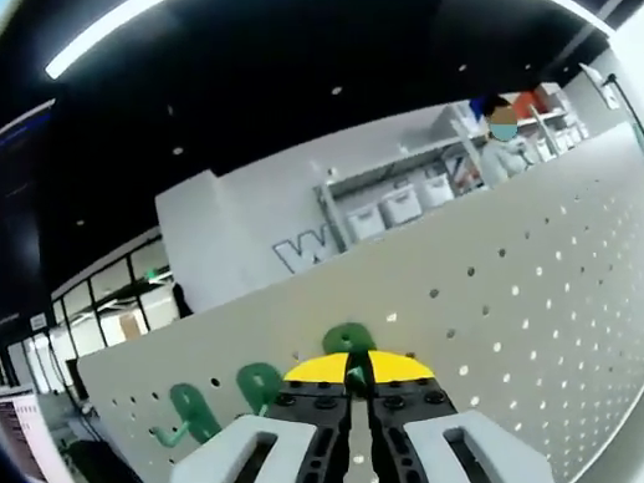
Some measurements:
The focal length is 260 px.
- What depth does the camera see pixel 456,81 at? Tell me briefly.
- Pixel 456,81 has a depth from the camera of 2.50 metres.
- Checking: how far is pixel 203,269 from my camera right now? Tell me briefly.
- Pixel 203,269 is at a depth of 2.45 metres.
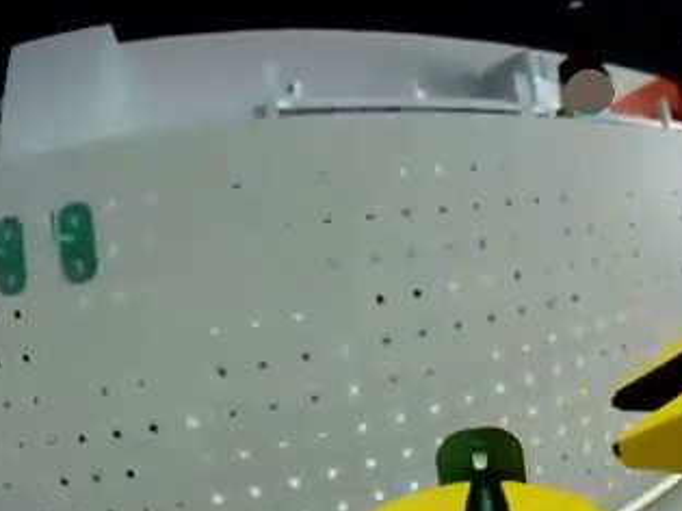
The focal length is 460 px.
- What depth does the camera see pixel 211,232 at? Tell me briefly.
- Pixel 211,232 has a depth from the camera of 0.26 metres.
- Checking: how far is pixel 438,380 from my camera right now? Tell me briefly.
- Pixel 438,380 is at a depth of 0.29 metres.
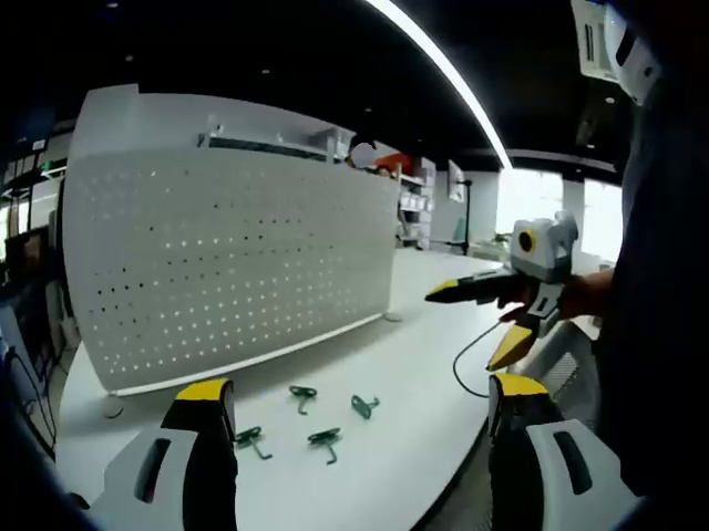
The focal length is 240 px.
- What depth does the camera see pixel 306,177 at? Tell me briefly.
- Pixel 306,177 has a depth from the camera of 0.40 metres.
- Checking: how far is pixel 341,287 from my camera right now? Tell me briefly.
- Pixel 341,287 is at a depth of 0.52 metres.
